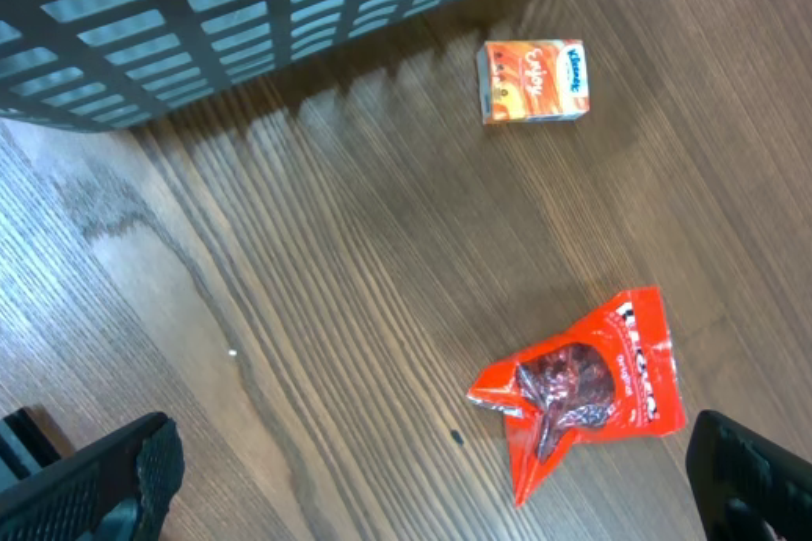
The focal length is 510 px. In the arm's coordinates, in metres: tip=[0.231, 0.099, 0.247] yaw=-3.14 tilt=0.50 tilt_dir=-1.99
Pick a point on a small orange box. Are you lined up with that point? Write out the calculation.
Small orange box: at (533, 71)
Where the gripper would land: (349, 308)
Gap right in the picture ≈ 0.121 m
Gap up in the picture ≈ 0.163 m
Picture right, in the arm's axes = (cos(yaw), sin(yaw)) = (cos(-3.14), sin(-3.14)) = (-1.000, -0.002)
Picture up, in the arm's axes = (-sin(yaw), cos(yaw)) = (0.002, -1.000)
Move = gap right × picture right + gap up × picture up = 0.121 × (-1.000, -0.002) + 0.163 × (0.002, -1.000) = (-0.121, -0.163) m
Target = tip + move = (0.231, 0.099) + (-0.121, -0.163) = (0.110, -0.064) m
Length of the move = √((-0.121)² + (-0.163)²) = 0.203 m
Lined up (within 0.02 m)? 0.203 ≥ 0.02, so no
